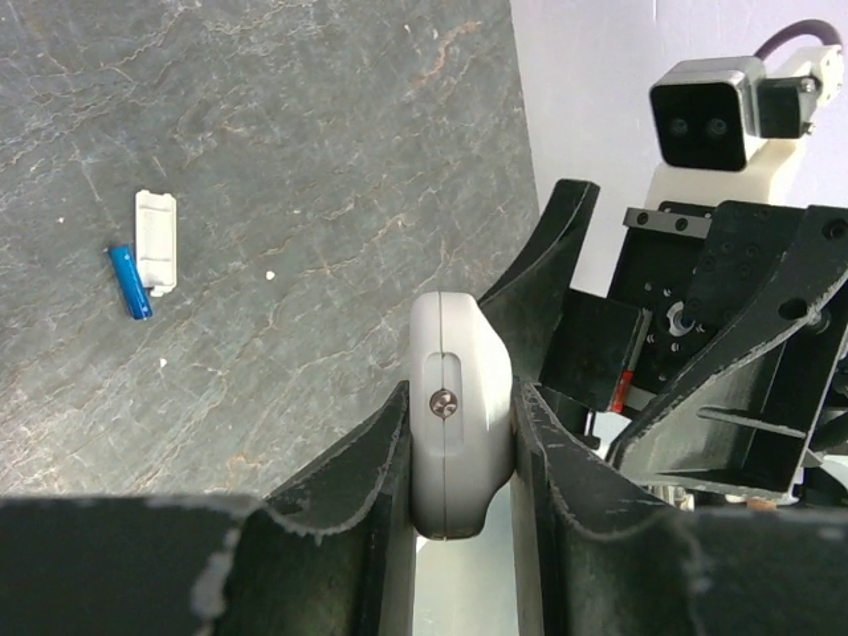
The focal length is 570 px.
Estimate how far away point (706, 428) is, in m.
0.178
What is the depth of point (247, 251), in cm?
39.6
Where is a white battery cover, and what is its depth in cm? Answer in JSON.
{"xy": [154, 239], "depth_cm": 33.9}
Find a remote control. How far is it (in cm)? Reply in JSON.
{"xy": [459, 399], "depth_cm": 10.6}
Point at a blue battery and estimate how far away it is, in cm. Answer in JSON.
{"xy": [127, 281], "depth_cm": 32.2}
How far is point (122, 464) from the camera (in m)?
0.328
